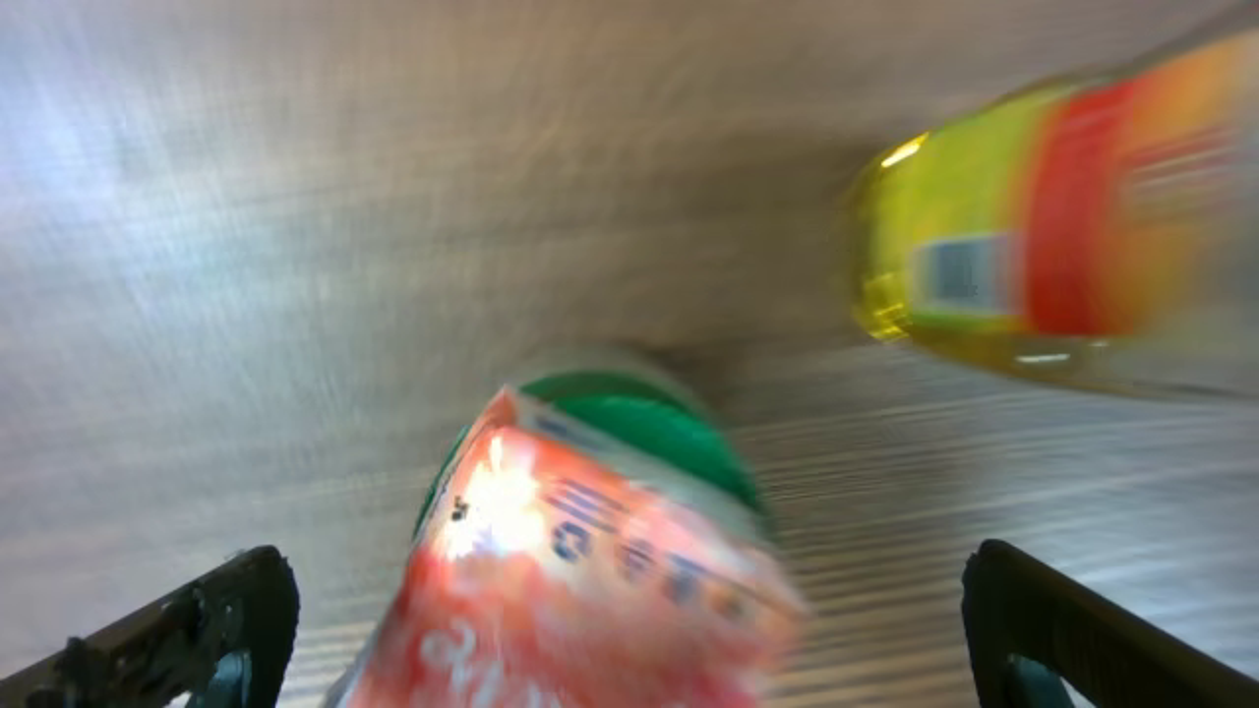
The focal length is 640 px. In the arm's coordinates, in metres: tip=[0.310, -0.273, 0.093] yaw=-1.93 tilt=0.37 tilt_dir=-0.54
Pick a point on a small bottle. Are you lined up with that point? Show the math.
Small bottle: pixel (1055, 254)
Where the gripper would land: (625, 581)
Offset right in the image ≈ 0.072 m
Offset up in the image ≈ 0.050 m
Image right, in the arm's axes = (cos(yaw), sin(yaw)) = (cos(-1.93), sin(-1.93)) = (-0.352, -0.936)
Image up, in the arm's axes = (-sin(yaw), cos(yaw)) = (0.936, -0.352)
Move = offset right × image right + offset up × image up = 0.072 × (-0.352, -0.936) + 0.050 × (0.936, -0.352) = (0.021, -0.085) m
Target = tip + move = (0.310, -0.273) + (0.021, -0.085) = (0.331, -0.358) m
Distance to move = √(0.021² + (-0.085)²) = 0.088 m
Lined up (within 0.02 m)? 0.088 ≥ 0.02, so no
